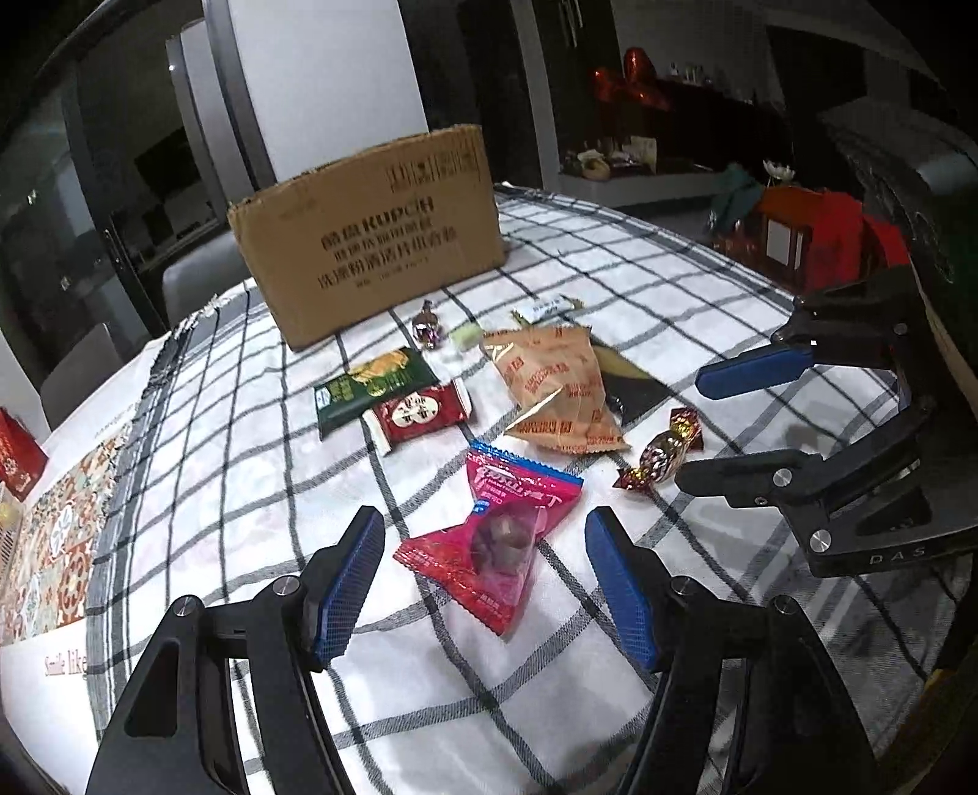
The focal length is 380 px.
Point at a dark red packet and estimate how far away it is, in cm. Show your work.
Position in the image: (436, 406)
Endpoints: (371, 434), (467, 393)
Size in pixels = √((467 - 371)² + (434 - 393)²) = 104 px
True size ≈ 6.4 cm
Distance = focal length × true size / size in pixels = 380 × 6.4 / 104 = 23.4 cm
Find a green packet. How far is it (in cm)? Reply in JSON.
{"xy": [402, 371], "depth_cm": 25.7}
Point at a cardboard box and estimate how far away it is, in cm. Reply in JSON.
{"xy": [365, 233], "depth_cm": 28.3}
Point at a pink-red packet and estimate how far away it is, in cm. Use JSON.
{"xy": [480, 559], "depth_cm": 14.5}
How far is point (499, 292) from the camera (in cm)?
33.2
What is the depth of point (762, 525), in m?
0.14
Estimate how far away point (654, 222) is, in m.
2.20
